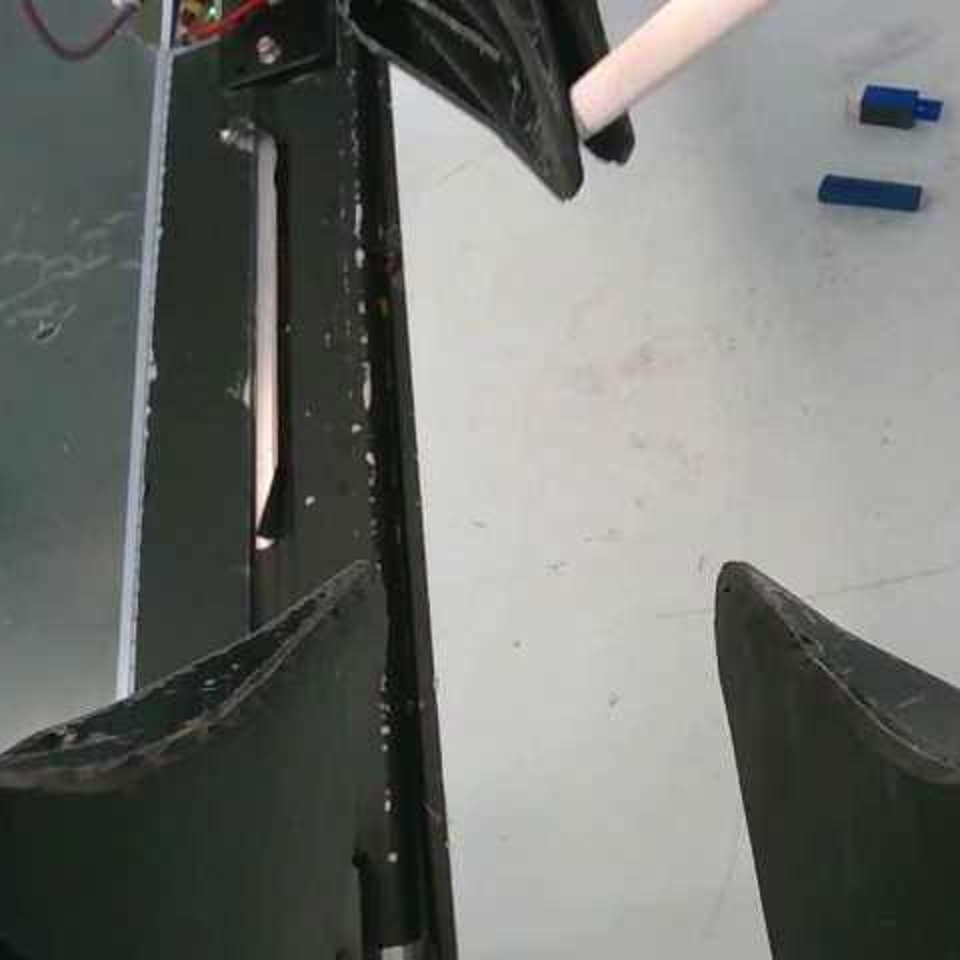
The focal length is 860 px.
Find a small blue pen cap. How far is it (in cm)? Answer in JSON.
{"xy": [847, 191], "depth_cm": 36.6}
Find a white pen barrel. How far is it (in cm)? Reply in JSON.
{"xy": [671, 41], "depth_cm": 18.1}
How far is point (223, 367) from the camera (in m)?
0.428
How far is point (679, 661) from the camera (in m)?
0.328
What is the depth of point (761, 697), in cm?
11.4
